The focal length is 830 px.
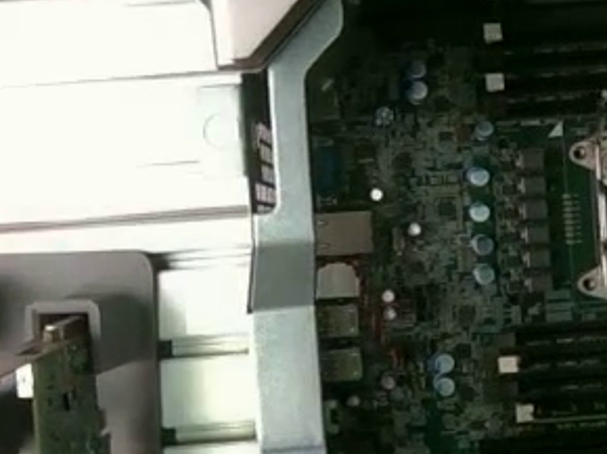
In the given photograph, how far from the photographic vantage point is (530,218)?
338 millimetres

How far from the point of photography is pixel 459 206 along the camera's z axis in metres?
0.346

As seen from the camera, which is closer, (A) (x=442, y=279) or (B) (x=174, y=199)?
(A) (x=442, y=279)

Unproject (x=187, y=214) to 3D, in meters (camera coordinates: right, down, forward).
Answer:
(-0.051, -0.005, 0.381)

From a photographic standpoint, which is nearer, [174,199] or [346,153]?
[346,153]

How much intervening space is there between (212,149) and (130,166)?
0.554 ft

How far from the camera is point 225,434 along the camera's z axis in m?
0.378

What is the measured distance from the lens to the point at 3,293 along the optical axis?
388mm

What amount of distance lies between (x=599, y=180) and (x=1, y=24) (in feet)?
0.899

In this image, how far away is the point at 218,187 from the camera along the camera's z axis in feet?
1.243

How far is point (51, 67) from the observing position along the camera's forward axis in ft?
1.276

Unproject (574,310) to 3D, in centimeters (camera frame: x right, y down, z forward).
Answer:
(11.6, 3.6, 34.0)

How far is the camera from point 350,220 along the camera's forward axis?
1.056ft

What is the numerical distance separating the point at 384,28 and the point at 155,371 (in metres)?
0.182

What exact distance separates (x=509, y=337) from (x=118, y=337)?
0.162 m

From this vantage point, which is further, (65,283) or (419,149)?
(65,283)

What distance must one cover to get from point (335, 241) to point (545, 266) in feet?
0.302

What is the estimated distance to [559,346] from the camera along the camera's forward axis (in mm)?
337

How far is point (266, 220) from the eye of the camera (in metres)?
0.221

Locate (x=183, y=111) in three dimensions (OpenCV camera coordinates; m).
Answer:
(-0.052, -0.051, 0.381)

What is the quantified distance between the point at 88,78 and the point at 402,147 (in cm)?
14.6
